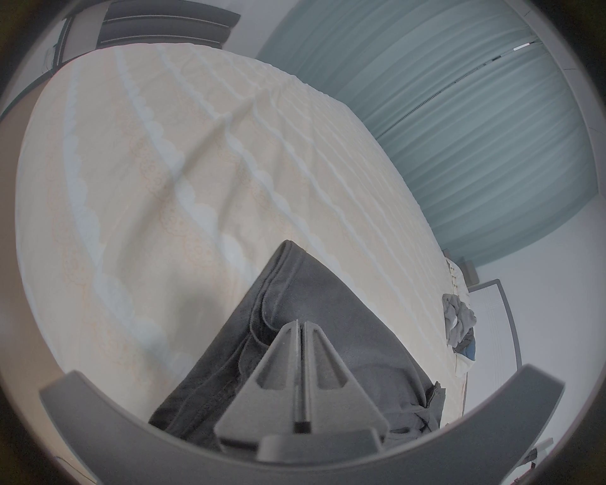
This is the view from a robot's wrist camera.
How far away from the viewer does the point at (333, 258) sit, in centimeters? 18.1 cm.
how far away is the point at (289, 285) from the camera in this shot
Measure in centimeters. 12.0 cm.
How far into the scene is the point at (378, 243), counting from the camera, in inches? 10.7 in.
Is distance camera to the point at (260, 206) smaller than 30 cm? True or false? True.
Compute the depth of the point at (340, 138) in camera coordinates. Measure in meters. 0.388 m.
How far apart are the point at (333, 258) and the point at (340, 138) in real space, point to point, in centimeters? 37.1 cm.
